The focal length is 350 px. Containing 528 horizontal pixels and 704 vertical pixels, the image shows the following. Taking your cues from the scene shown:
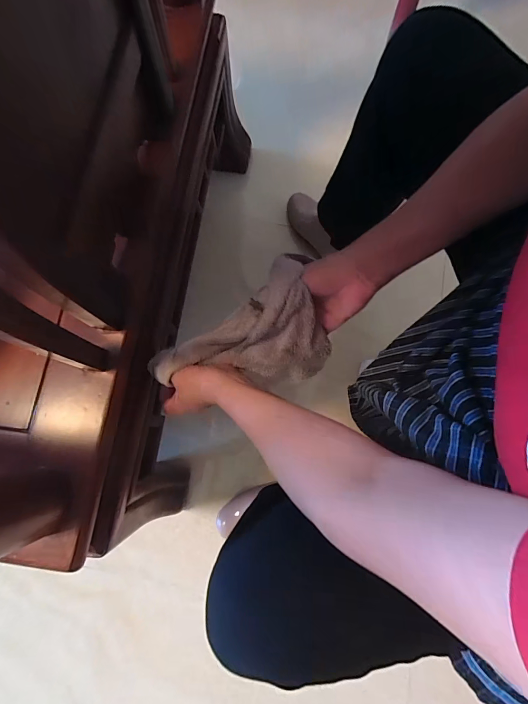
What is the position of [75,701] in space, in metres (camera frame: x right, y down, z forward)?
(-0.347, 0.645, 0.646)

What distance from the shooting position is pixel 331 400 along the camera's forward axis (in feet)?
2.507

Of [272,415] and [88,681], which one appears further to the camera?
[88,681]

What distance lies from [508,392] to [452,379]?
0.321 feet

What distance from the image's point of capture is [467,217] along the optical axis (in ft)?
1.064

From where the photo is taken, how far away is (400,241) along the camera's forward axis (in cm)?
34.2

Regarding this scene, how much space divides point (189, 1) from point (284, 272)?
1.651 ft

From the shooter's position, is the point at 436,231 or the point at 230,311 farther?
the point at 230,311

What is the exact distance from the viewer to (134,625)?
2.196 ft

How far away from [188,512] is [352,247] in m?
0.600

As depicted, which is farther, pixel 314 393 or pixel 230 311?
pixel 230 311

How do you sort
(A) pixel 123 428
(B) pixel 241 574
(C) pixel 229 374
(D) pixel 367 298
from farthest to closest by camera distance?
(A) pixel 123 428 > (C) pixel 229 374 > (D) pixel 367 298 > (B) pixel 241 574

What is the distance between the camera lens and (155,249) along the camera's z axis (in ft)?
1.931

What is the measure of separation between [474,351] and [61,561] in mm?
459

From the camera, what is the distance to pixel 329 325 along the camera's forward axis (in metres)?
0.417

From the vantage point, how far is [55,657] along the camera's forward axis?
0.661m

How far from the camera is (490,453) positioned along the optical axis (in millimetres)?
276

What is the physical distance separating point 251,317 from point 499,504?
0.280m

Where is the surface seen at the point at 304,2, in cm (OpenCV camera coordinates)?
(12.1, -104.0, 103.7)

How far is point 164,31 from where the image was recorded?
0.444 meters

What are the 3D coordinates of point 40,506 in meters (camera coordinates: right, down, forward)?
(-0.216, 0.149, 0.338)

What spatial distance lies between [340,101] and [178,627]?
1.465 metres

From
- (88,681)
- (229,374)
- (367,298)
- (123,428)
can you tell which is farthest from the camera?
(88,681)
